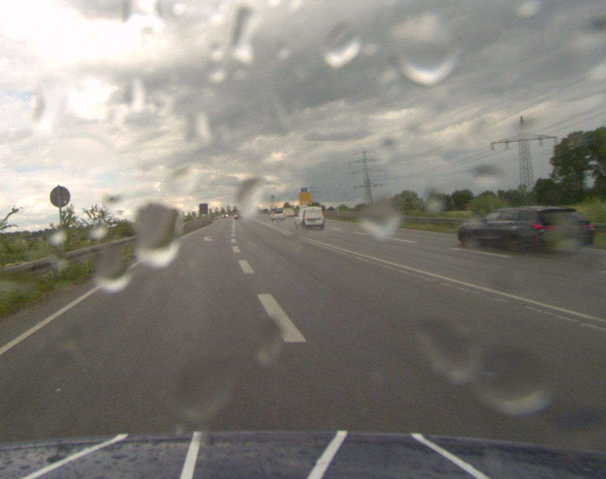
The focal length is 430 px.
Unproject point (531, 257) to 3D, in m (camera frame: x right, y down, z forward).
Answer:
(6.48, 0.47, 14.91)

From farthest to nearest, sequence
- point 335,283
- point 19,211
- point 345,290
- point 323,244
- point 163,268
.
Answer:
point 19,211 > point 323,244 > point 163,268 > point 335,283 > point 345,290

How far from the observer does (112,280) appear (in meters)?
10.3

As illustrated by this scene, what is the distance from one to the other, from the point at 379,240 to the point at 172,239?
13237 millimetres

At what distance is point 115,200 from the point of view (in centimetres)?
4063

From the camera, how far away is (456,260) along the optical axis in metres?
14.0

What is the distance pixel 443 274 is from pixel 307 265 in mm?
3557

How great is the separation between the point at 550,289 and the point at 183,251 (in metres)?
13.2

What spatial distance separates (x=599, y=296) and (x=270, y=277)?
6215mm

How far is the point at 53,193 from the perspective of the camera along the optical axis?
412 inches

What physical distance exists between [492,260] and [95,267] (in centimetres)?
1155

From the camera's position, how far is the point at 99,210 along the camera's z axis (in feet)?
131

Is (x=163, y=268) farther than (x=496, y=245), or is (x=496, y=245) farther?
(x=496, y=245)

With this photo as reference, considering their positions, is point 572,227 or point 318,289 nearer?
point 318,289

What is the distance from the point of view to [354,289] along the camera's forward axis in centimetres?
937

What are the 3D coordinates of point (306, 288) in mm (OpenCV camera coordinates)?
(-53, 1043, 9416)

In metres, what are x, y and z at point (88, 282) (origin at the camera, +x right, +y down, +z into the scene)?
(-5.45, 1.12, 9.93)

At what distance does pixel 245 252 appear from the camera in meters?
17.1

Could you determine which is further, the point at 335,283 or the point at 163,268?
the point at 163,268

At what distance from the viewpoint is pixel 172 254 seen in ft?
56.2

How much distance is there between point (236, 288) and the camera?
943cm

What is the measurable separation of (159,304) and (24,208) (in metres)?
20.4

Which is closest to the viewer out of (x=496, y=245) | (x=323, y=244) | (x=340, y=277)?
(x=340, y=277)
